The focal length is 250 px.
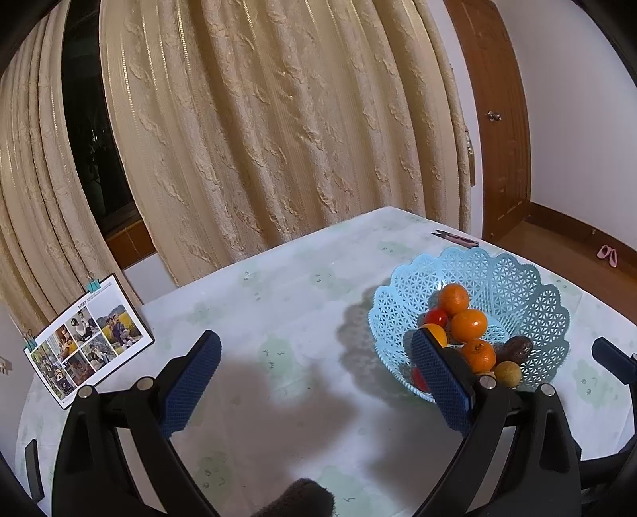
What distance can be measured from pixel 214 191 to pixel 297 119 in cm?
29.1

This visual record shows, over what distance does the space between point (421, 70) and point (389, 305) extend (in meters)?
0.871

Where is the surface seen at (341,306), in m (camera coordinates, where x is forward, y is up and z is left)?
(0.331, -0.060, -0.035)

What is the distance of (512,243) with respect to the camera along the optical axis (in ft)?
4.739

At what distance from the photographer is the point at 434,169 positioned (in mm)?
805

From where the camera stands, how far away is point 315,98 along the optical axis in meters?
0.639

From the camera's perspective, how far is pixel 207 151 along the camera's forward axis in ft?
1.636

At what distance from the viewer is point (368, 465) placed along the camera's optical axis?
0.146 meters

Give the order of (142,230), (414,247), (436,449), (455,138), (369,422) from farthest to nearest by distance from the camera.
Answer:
(455,138) > (142,230) > (414,247) > (369,422) > (436,449)

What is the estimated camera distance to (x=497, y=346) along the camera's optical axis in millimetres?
197

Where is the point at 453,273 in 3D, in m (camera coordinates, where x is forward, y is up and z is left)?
(0.278, -0.014, -0.176)

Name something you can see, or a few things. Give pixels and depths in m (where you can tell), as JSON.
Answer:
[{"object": "table", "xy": [286, 286], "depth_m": 0.403}, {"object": "photo card", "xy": [85, 346]}, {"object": "heavy textured cream curtain", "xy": [278, 127], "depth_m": 0.629}]

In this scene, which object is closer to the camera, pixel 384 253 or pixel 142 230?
pixel 384 253

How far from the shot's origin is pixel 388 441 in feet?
0.529

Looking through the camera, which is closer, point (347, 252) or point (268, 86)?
point (347, 252)

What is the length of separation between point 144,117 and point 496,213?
1967 millimetres

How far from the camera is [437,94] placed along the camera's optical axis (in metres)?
0.666

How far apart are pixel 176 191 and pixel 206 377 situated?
642 mm
